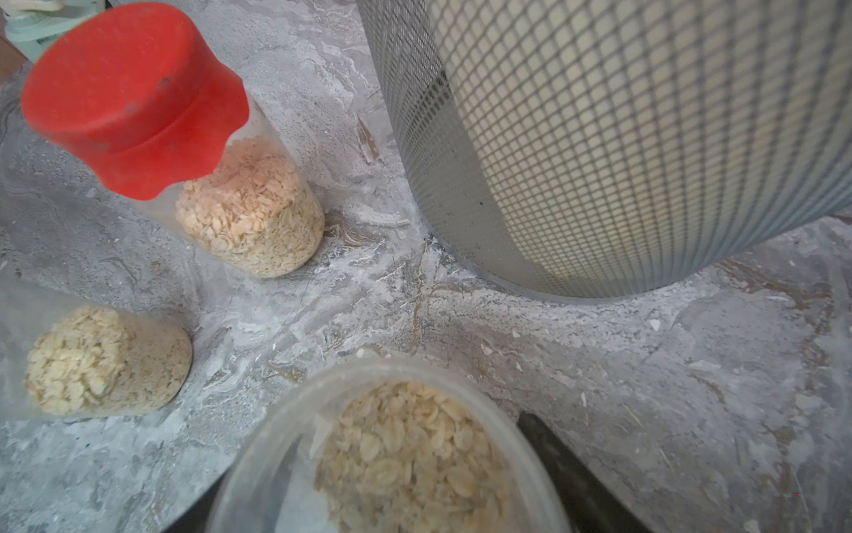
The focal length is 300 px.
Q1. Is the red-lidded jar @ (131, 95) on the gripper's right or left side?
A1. left

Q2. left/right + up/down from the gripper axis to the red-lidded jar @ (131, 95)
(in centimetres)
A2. 9.5 to the left, then 9.0 up

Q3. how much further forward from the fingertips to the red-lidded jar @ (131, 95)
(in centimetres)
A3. 5.0

